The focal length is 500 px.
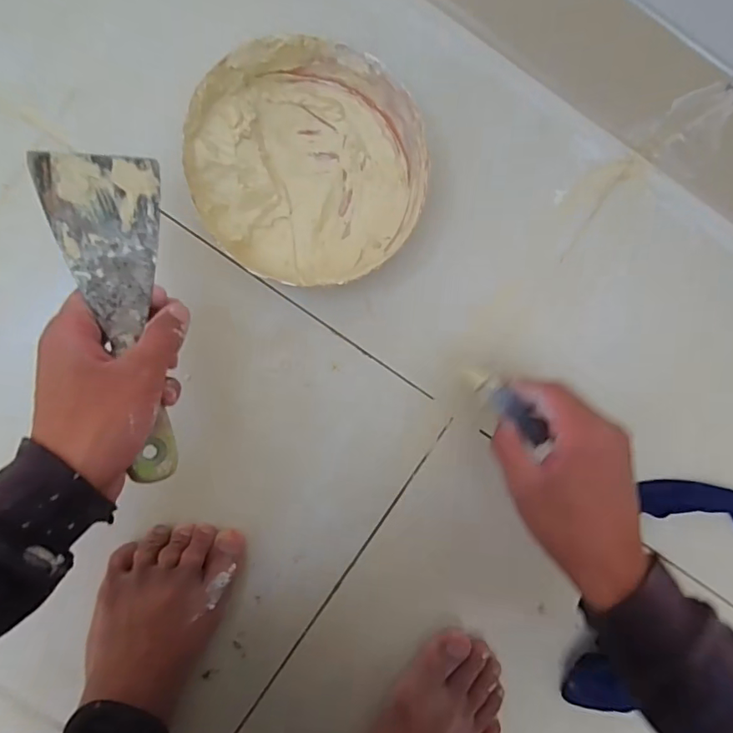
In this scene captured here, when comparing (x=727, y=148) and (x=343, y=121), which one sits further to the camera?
(x=727, y=148)

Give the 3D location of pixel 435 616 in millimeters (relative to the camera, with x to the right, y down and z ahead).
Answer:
(58, 212, 426)

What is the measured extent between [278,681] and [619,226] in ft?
1.609

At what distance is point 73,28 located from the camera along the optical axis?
0.395 m

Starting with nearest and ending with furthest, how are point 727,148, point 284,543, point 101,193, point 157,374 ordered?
point 157,374, point 101,193, point 284,543, point 727,148

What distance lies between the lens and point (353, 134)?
412 mm

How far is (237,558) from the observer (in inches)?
16.18

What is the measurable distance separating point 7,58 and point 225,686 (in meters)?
0.542

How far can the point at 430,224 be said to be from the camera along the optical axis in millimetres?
435

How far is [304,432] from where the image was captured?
0.422 m

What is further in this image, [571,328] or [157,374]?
[571,328]

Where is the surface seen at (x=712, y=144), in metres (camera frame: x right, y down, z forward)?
(0.257, -0.165, 0.373)

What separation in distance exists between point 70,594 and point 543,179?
55.3cm

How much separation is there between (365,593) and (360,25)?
0.473 metres

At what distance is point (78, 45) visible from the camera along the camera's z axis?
39.8 centimetres

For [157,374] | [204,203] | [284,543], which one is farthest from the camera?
[284,543]

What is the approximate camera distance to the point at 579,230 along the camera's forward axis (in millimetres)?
430

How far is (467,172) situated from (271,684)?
1.543 feet

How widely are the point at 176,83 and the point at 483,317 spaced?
0.324m

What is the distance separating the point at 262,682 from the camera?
430 mm

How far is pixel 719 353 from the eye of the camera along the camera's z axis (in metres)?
0.450

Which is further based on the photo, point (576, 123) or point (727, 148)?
point (727, 148)

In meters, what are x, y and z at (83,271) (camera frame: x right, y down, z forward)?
(-0.169, -0.057, 0.300)
